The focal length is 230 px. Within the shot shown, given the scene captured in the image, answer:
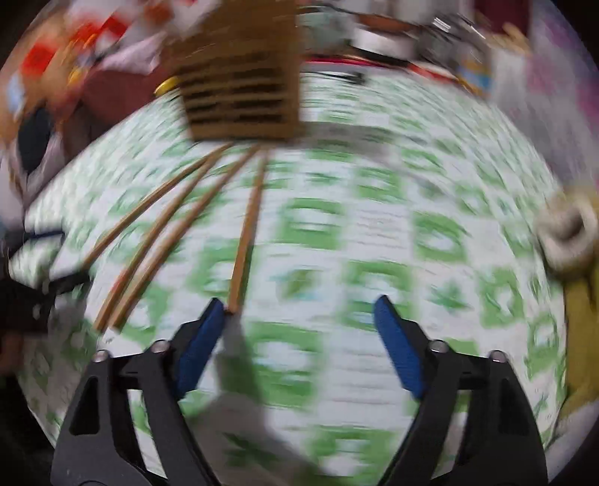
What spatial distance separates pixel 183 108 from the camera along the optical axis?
0.211m

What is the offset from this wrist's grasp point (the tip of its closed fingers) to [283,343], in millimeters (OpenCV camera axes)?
(-9, 16, -22)

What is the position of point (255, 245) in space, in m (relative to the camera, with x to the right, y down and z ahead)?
(-0.029, 0.004, 0.147)

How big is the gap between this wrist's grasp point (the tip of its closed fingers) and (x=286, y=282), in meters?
0.015

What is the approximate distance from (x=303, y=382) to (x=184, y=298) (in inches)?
3.33

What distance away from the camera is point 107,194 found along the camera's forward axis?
20.0 centimetres

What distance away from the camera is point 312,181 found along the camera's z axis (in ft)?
0.600

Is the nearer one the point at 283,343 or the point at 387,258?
the point at 283,343

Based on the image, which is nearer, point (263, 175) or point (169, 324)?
point (169, 324)

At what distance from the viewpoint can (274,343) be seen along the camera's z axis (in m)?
0.108

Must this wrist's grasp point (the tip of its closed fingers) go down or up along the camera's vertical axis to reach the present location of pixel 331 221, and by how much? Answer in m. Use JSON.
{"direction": "up", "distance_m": 0.048}

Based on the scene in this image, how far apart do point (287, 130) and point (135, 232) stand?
0.568 ft

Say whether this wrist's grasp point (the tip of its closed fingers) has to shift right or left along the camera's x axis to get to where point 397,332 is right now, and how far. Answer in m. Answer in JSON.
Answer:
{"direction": "right", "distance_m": 0.038}

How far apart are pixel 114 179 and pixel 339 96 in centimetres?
35.9

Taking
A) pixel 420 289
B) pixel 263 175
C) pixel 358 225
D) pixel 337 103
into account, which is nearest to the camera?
pixel 420 289

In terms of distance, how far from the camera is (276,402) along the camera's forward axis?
8.8 cm

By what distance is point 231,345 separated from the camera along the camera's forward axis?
10.7cm

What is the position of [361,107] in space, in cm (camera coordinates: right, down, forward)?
(9.0, -19.2, 28.8)

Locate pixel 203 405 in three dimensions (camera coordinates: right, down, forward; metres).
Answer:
(-0.048, 0.083, 0.085)

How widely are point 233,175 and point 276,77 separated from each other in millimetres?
100

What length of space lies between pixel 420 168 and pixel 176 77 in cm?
27.3

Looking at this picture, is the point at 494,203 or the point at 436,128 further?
the point at 436,128

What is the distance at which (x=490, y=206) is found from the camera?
15.6 cm

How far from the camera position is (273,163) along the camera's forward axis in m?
0.204

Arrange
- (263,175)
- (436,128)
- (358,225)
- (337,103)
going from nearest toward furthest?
(358,225)
(263,175)
(436,128)
(337,103)

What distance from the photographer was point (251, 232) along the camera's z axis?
154 millimetres

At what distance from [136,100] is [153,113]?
136.5 cm
